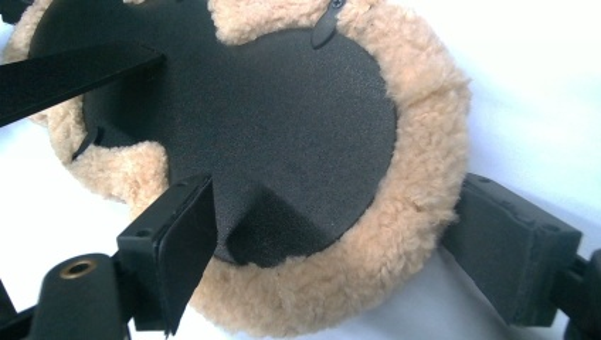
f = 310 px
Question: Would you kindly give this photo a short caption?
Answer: Black item with fluffy tan trim on white

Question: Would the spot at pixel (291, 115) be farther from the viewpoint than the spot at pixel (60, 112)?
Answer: No

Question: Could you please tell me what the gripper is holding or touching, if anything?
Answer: A black item with fluffy tan edging

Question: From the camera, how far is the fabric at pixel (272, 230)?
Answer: From the viewpoint of this photo, the fabric at pixel (272, 230) is 0.092 meters away.

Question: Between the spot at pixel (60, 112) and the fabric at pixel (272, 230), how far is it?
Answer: The spot at pixel (60, 112) lies at a distance from the fabric at pixel (272, 230) of about 0.141 meters.

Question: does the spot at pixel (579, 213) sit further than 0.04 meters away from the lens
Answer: Yes

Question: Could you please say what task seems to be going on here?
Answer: The robot seems to be grasping or handling a black item with a fluffy tan border on a white surface.

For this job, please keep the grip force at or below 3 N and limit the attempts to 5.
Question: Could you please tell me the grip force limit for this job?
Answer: The grip force limit is 3 N.

